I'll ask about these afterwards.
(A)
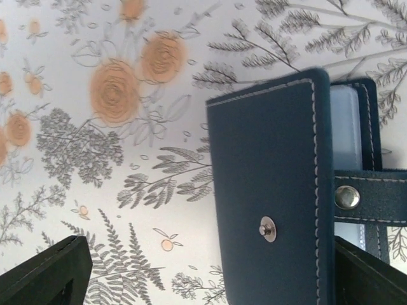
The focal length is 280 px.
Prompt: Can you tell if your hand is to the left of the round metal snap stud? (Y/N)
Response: Y

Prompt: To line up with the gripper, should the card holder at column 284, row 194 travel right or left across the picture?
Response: left

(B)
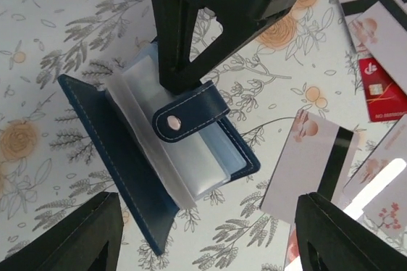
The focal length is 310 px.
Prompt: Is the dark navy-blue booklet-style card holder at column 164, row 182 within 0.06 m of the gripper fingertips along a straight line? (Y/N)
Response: N

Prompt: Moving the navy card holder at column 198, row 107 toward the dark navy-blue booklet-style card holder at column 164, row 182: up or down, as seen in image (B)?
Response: down

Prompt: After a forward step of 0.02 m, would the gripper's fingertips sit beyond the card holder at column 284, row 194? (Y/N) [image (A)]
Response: Y

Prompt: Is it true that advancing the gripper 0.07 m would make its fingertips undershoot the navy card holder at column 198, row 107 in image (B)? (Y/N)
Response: Y

